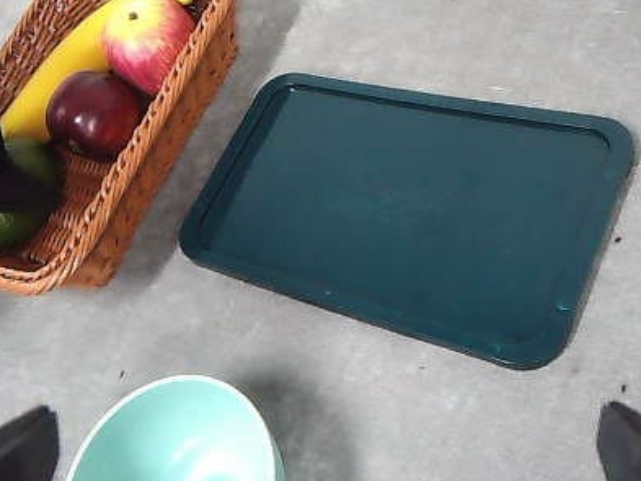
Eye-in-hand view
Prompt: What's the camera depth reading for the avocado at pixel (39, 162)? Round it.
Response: Approx. 0.54 m.

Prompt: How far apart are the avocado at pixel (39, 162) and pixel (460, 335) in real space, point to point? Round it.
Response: Approx. 0.33 m.

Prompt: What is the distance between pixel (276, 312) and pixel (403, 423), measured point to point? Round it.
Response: Approx. 0.11 m.

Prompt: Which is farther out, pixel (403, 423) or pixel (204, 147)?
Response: Pixel (204, 147).

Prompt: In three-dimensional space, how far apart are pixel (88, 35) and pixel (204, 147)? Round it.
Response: Approx. 0.13 m.

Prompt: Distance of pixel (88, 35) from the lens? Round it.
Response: Approx. 0.57 m.

